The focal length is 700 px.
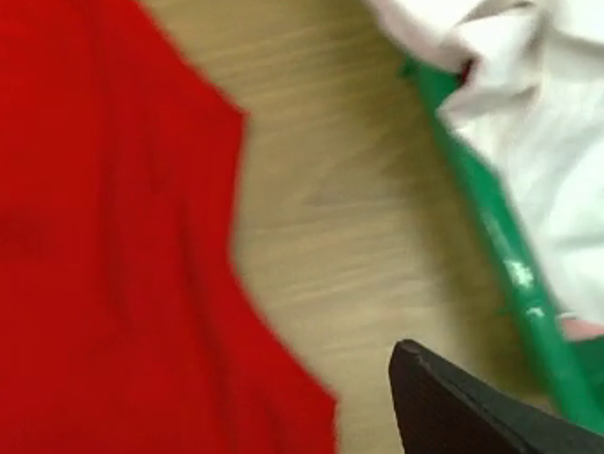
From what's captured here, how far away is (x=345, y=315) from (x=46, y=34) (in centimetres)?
21.6

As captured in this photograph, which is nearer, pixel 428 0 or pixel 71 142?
pixel 428 0

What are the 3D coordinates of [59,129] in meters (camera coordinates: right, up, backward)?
(-0.126, 0.051, -0.351)

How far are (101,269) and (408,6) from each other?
0.613ft

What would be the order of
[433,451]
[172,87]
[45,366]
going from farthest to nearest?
[172,87]
[45,366]
[433,451]

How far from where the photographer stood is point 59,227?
34.2 centimetres

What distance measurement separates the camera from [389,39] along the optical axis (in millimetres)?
372

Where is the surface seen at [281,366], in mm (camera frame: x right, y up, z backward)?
(-10, -67, -334)

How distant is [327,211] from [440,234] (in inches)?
2.22

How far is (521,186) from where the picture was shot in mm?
300

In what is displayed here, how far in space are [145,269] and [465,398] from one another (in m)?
0.25

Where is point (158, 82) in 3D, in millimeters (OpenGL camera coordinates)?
(-75, 75, -359)

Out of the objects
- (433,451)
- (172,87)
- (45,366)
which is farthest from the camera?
(172,87)

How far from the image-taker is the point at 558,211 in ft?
1.03

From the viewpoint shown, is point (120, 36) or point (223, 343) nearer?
point (223, 343)

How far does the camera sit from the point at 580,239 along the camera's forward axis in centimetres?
32.3

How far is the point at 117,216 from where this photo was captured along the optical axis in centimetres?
34.4

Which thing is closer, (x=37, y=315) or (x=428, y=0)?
(x=428, y=0)

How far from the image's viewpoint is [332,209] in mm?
353

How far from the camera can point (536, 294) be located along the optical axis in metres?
0.28

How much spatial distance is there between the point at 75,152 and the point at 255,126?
0.09m

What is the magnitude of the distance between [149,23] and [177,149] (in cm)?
7.1

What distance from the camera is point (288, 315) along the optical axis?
0.34 meters
